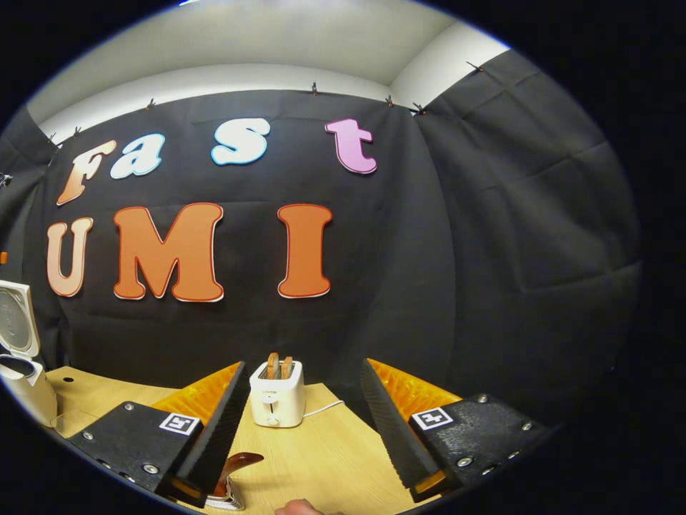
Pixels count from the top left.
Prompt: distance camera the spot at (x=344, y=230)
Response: About 720 millimeters.

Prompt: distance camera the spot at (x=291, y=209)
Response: About 662 millimeters.

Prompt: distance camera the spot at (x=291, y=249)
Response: About 654 millimeters.

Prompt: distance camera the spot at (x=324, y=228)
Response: About 697 millimeters.

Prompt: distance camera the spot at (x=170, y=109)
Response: About 575 millimeters.

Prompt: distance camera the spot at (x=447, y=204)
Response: About 843 millimeters.

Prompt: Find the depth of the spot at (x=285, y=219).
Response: About 653 millimeters from the camera.

